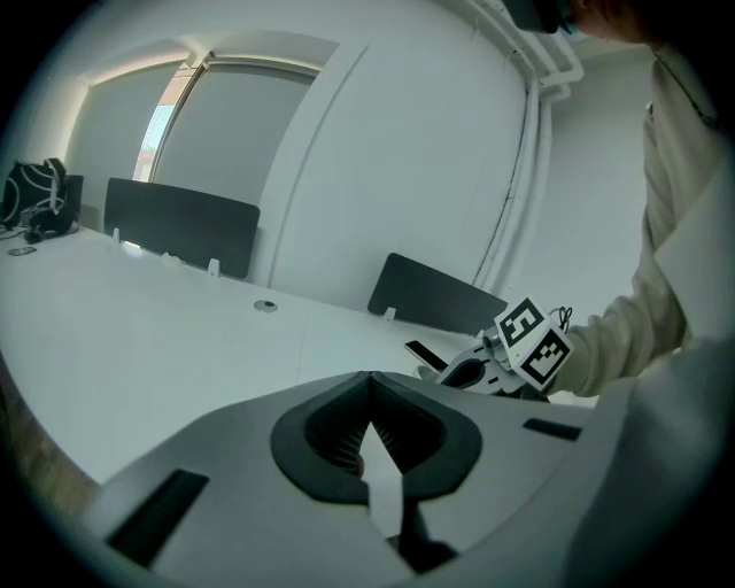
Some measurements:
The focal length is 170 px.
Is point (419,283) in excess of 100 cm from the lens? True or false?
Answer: false
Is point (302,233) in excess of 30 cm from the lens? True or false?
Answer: true
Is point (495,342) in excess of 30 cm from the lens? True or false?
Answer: false
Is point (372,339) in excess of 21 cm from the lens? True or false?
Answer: true
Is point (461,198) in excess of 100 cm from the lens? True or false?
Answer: false
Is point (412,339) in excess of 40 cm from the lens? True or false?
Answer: true
